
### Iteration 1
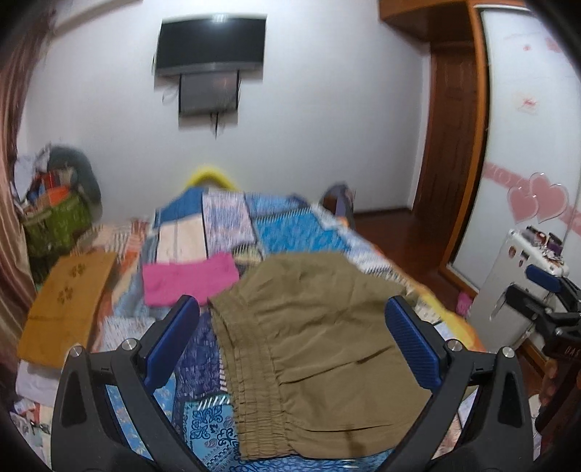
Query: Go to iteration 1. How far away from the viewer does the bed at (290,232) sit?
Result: 712 mm.
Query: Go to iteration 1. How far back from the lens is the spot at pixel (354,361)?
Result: 263 mm.

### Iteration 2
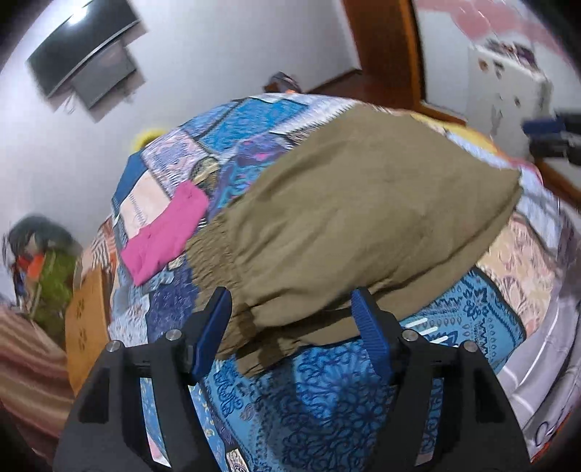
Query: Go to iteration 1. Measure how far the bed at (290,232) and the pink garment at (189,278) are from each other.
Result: 341 mm.

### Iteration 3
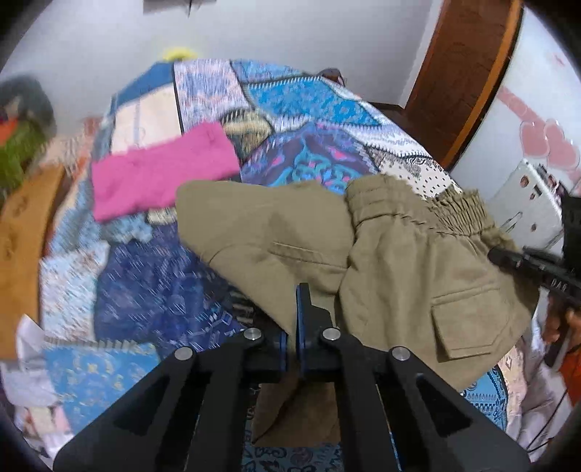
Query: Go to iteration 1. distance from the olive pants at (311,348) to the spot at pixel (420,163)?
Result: 2414 mm.
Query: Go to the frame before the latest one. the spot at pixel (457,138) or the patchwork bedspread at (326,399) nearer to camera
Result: The patchwork bedspread at (326,399).
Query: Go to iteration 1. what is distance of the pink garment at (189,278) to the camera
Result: 546 mm.
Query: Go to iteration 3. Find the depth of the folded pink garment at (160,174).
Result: 306 mm.
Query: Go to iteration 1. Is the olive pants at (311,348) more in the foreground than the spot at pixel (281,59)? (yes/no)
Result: Yes.
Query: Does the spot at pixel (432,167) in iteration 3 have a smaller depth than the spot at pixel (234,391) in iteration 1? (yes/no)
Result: No.
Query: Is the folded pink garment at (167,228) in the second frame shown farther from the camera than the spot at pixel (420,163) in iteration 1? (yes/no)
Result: No.
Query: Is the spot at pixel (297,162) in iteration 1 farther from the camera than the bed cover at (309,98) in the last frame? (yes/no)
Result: Yes.
